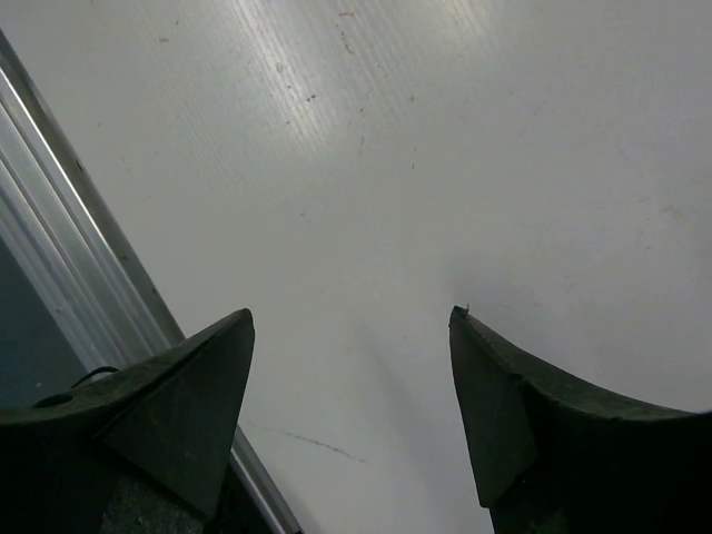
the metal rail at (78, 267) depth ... 35 cm.
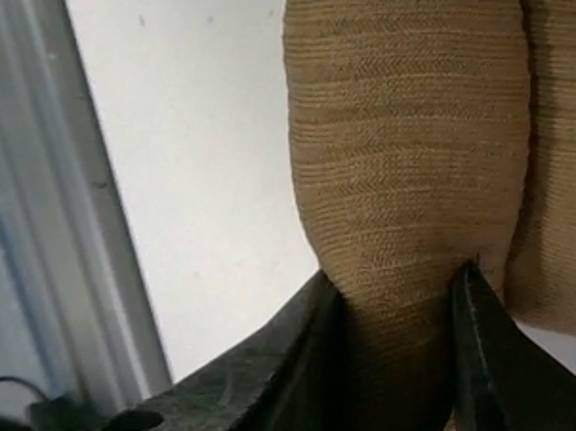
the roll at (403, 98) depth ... 12 cm.
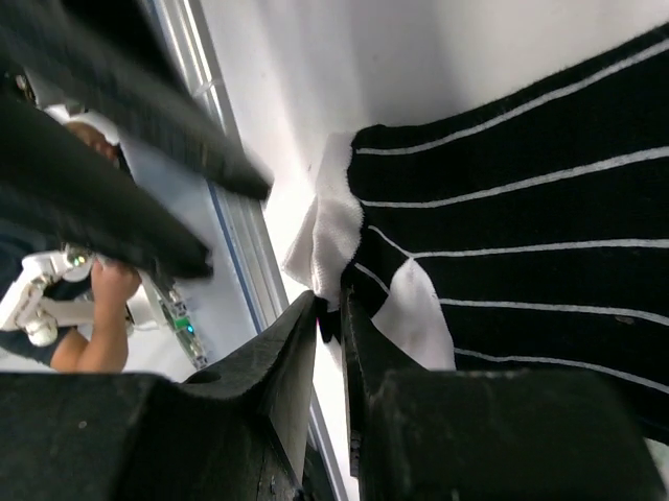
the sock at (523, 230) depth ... 10 cm.
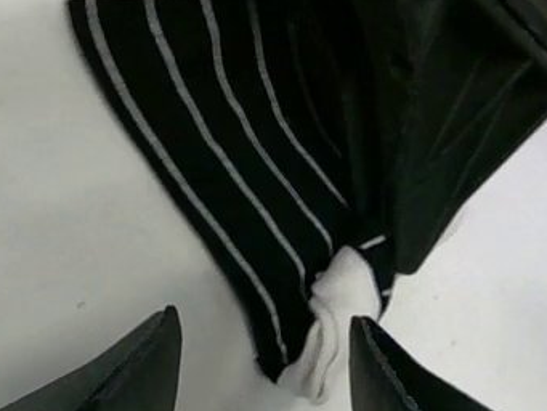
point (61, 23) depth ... 19 cm.
